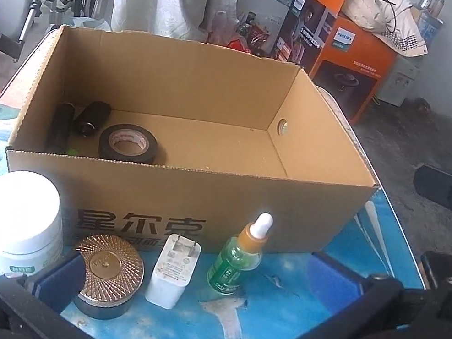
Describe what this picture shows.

An open cardboard box holding a roll of tape and dark cylinders sits on a blue-covered table, with a few small containers and a charger in front of it and a gripper at the edge of the view.

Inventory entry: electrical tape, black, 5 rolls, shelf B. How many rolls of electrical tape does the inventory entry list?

The entry lists 5 rolls of electrical tape.

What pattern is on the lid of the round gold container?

Lines radiating from the center

How wide should I open the fingers to get around the white charger plug at (x=173, y=270) (cm)? Round it.

3cm.

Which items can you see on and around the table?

There is an open cardboard box, a roll of black tape, two dark cylinders, a white jar, a gold-lidded jar, a white charger plug and a green dropper bottle.

